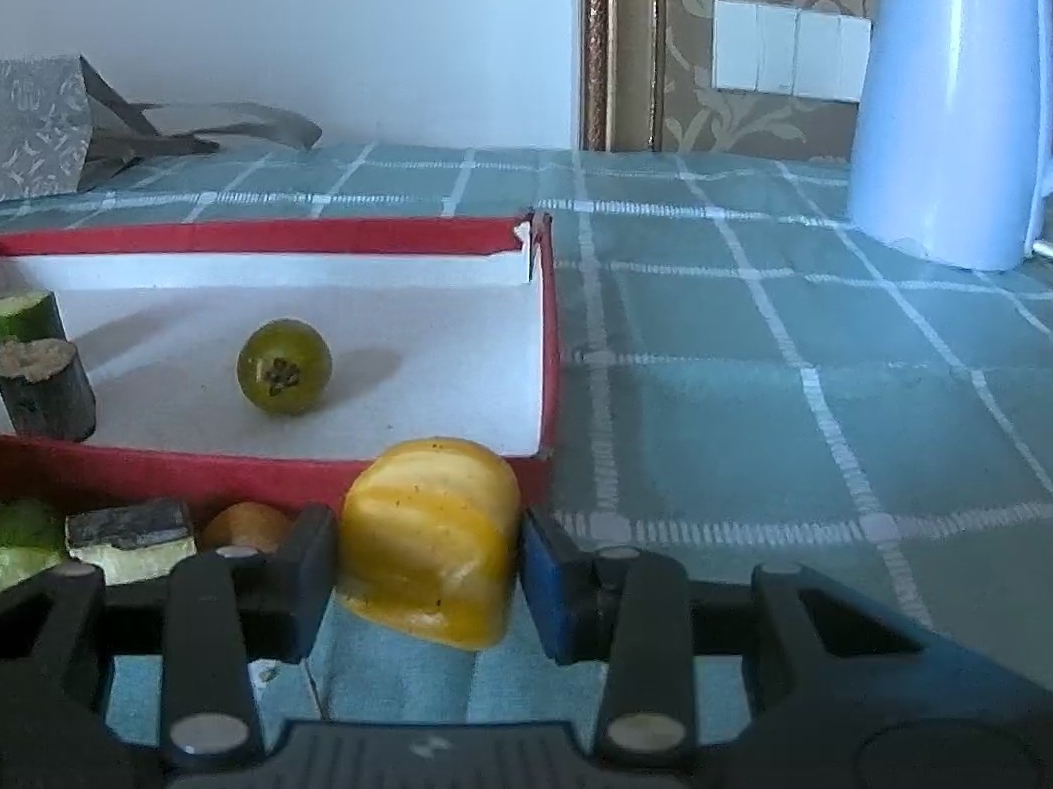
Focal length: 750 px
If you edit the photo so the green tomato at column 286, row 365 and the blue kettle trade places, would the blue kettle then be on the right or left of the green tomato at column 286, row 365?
left
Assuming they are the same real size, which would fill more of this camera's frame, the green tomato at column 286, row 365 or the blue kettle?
the green tomato
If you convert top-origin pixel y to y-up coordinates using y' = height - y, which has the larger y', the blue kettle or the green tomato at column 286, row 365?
the blue kettle
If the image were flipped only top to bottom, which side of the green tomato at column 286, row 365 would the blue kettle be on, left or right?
right
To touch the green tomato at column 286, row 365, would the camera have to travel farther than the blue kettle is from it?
no
